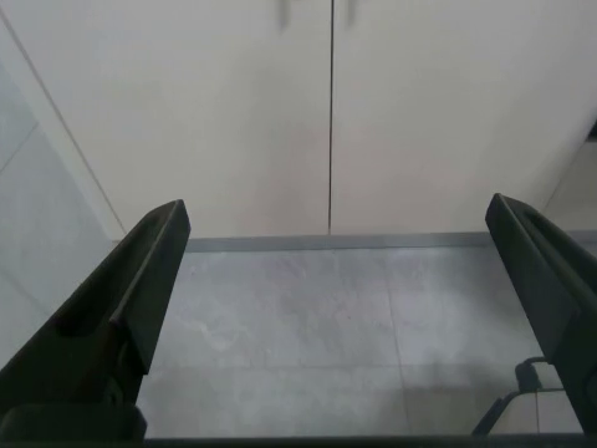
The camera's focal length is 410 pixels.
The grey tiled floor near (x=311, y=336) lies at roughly 847 mm from the camera.
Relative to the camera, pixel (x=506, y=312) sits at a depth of 843 mm.
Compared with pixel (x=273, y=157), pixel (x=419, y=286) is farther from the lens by 191 mm.
